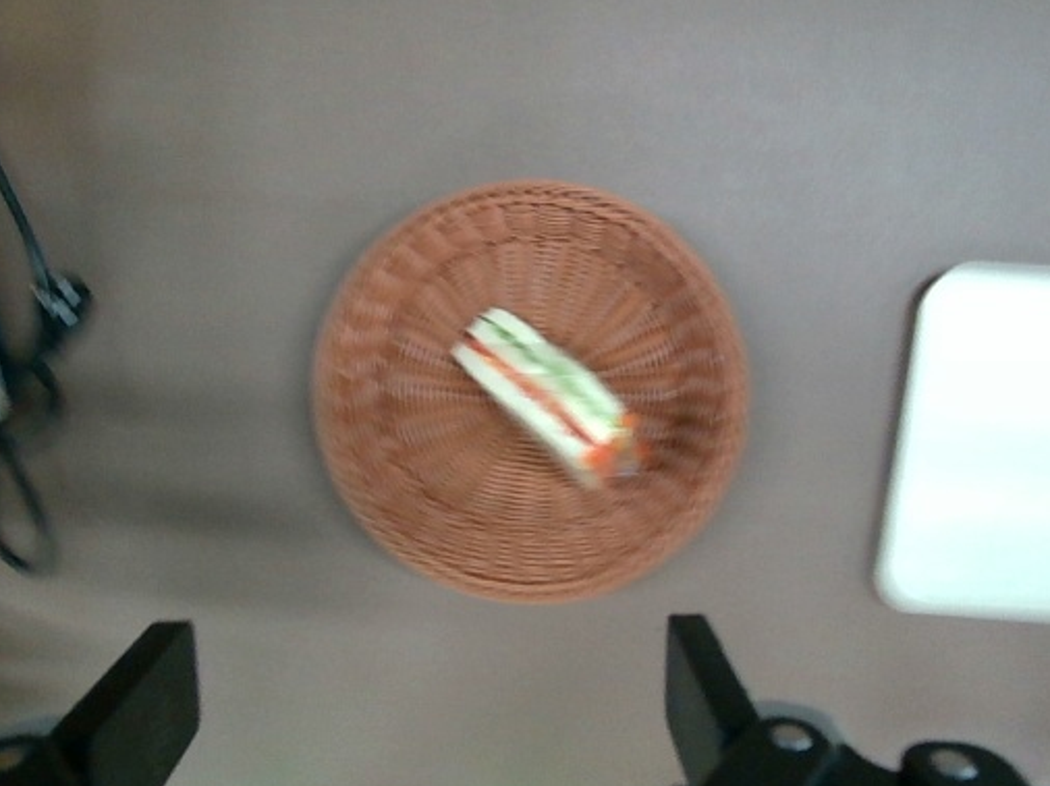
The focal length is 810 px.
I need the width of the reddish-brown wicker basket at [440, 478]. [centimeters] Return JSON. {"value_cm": 29.5}
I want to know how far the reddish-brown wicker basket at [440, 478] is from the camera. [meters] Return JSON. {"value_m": 0.599}
